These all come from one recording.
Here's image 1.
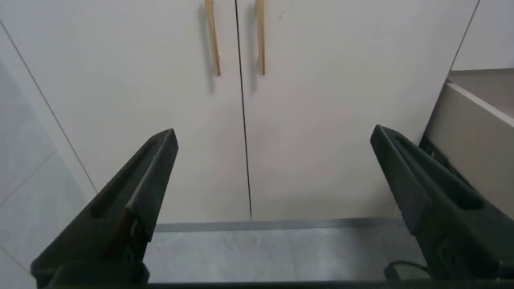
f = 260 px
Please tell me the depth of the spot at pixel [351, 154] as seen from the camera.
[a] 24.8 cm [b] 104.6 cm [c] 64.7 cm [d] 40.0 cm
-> [c] 64.7 cm
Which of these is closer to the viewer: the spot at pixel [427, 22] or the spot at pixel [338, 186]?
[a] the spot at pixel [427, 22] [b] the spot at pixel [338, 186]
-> [a] the spot at pixel [427, 22]
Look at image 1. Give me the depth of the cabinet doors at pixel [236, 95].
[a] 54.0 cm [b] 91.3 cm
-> [a] 54.0 cm
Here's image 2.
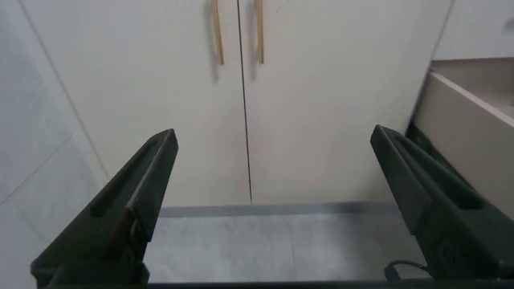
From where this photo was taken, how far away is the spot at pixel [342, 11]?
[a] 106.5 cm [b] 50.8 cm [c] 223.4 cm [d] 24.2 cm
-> [b] 50.8 cm
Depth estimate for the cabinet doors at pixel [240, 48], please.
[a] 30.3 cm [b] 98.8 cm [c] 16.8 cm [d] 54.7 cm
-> [d] 54.7 cm
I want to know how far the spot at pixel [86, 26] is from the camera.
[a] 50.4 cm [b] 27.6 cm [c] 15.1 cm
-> [a] 50.4 cm
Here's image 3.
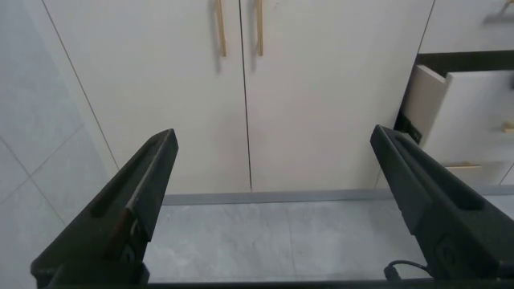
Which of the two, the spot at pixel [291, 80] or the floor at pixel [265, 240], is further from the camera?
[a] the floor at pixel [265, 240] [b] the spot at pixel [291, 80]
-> [a] the floor at pixel [265, 240]
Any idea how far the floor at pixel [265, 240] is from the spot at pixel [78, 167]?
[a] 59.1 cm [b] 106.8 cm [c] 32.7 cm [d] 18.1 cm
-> [a] 59.1 cm
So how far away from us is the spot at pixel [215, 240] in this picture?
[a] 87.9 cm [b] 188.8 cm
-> [a] 87.9 cm
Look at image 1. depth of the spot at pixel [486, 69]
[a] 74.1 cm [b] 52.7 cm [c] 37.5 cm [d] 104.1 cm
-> [b] 52.7 cm
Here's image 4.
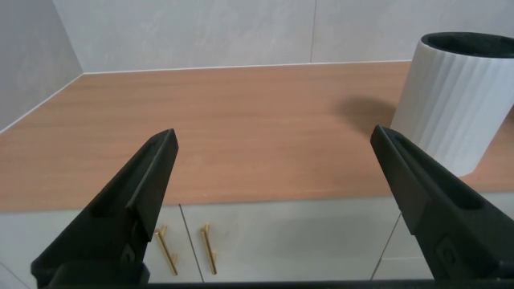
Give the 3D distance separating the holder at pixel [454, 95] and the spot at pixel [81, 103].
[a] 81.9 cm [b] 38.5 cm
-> [a] 81.9 cm
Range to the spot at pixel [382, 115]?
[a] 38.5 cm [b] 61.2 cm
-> [b] 61.2 cm
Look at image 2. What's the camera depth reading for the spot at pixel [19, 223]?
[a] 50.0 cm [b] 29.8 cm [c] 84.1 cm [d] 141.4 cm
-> [a] 50.0 cm
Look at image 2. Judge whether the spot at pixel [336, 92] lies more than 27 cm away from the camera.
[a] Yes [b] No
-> [a] Yes
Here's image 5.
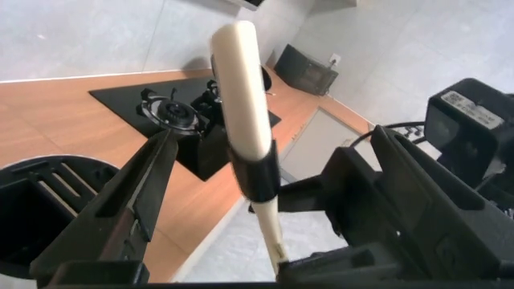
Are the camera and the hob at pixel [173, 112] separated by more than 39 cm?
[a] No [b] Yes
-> [b] Yes
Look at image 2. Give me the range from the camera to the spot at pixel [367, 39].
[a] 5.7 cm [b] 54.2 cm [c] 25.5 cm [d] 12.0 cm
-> [b] 54.2 cm
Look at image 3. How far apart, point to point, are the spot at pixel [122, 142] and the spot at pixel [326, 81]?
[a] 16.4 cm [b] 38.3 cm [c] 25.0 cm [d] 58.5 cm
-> [d] 58.5 cm
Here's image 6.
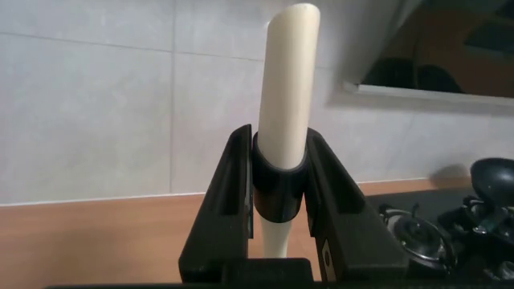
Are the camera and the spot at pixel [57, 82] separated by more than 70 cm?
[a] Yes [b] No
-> [b] No
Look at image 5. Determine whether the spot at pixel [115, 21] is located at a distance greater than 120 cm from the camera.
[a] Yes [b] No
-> [b] No
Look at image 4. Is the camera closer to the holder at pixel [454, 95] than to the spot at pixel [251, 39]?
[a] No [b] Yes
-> [b] Yes
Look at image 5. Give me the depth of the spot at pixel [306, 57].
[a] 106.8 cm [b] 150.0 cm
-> [b] 150.0 cm
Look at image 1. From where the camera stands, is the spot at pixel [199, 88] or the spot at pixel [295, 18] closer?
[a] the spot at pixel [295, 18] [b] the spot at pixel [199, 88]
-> [a] the spot at pixel [295, 18]
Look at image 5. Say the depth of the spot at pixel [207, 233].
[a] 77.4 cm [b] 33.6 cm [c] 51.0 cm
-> [c] 51.0 cm
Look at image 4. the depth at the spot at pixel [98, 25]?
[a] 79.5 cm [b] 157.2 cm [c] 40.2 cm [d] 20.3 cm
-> [a] 79.5 cm
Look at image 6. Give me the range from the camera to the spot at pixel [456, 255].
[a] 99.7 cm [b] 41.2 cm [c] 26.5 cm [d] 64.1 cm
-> [d] 64.1 cm
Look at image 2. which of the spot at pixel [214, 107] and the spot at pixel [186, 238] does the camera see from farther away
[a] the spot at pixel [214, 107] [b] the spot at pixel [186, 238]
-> [b] the spot at pixel [186, 238]
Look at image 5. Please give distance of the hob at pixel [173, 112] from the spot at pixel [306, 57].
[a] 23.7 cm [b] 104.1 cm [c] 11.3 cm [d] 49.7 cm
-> [b] 104.1 cm
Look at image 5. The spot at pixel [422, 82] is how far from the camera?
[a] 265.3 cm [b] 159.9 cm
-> [b] 159.9 cm
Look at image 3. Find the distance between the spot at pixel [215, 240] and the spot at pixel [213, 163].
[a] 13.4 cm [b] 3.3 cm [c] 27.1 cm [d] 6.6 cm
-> [c] 27.1 cm
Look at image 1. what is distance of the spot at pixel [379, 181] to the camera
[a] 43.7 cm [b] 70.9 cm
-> [b] 70.9 cm
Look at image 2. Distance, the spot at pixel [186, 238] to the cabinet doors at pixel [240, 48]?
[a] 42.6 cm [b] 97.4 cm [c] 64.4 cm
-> [c] 64.4 cm
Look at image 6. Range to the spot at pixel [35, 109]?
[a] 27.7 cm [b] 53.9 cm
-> [b] 53.9 cm
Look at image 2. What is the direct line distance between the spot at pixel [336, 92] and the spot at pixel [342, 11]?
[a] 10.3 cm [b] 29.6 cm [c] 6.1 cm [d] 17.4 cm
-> [d] 17.4 cm
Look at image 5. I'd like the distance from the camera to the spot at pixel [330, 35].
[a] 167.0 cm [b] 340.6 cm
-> [a] 167.0 cm
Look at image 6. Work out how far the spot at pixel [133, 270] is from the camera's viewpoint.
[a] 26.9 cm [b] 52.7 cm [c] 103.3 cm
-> [b] 52.7 cm
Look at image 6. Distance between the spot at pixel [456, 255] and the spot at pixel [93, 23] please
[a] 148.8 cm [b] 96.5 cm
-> [b] 96.5 cm
